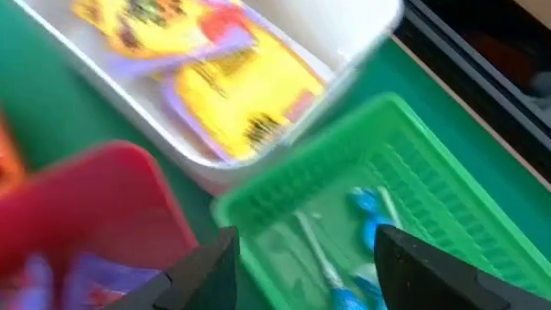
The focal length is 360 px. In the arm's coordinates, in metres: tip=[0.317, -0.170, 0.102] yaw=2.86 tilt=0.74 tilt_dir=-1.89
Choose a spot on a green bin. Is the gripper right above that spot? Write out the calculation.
Green bin: pixel (438, 199)
Spot straight below the gripper: (283, 286)
Offset right in the image ≈ 0.081 m
Offset up in the image ≈ 0.041 m
Image right, in the arm's axes = (cos(yaw), sin(yaw)) = (cos(2.86), sin(2.86)) = (-0.961, 0.278)
Image up, in the arm's axes = (-sin(yaw), cos(yaw)) = (-0.278, -0.961)
Move = offset right × image right + offset up × image up = 0.081 × (-0.961, 0.278) + 0.041 × (-0.278, -0.961) = (-0.089, -0.017) m
New position = tip + move = (0.317, -0.170) + (-0.089, -0.017) = (0.228, -0.187) m
Length of the move = √((-0.089)² + (-0.017)²) = 0.091 m
Lined up (within 0.02 m)? 0.091 ≥ 0.02, so no
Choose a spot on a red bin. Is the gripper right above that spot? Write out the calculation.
Red bin: pixel (85, 212)
Spot straight below the gripper: (283, 286)
Offset right in the image ≈ -0.107 m
Offset up in the image ≈ 0.035 m
Image right, in the arm's axes = (cos(yaw), sin(yaw)) = (cos(2.86), sin(2.86)) = (-0.961, 0.278)
Image up, in the arm's axes = (-sin(yaw), cos(yaw)) = (-0.278, -0.961)
Move = offset right × image right + offset up × image up = -0.107 × (-0.961, 0.278) + 0.035 × (-0.278, -0.961) = (0.093, -0.063) m
New position = tip + move = (0.317, -0.170) + (0.093, -0.063) = (0.410, -0.233) m
Length of the move = √(0.093² + (-0.063)²) = 0.112 m
Lined up (within 0.02 m)? 0.112 ≥ 0.02, so no
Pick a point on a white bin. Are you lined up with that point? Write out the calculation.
White bin: pixel (361, 23)
Spot straight below the gripper: (283, 286)
Offset right in the image ≈ 0.040 m
Offset up in the image ≈ 0.132 m
Image right, in the arm's axes = (cos(yaw), sin(yaw)) = (cos(2.86), sin(2.86)) = (-0.961, 0.278)
Image up, in the arm's axes = (-sin(yaw), cos(yaw)) = (-0.278, -0.961)
Move = offset right × image right + offset up × image up = 0.040 × (-0.961, 0.278) + 0.132 × (-0.278, -0.961) = (-0.075, -0.116) m
New position = tip + move = (0.317, -0.170) + (-0.075, -0.116) = (0.242, -0.286) m
Length of the move = √((-0.075)² + (-0.116)²) = 0.138 m
Lined up (within 0.02 m)? 0.138 ≥ 0.02, so no
